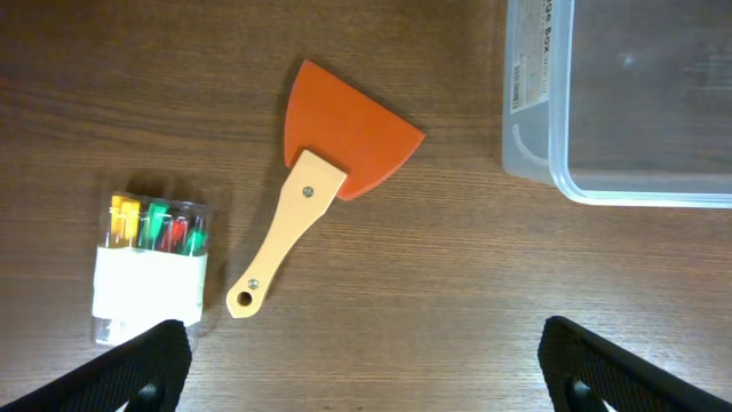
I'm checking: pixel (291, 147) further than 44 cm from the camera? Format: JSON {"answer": false}
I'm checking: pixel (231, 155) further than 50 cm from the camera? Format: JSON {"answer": false}
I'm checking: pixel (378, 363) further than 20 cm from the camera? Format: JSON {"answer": true}
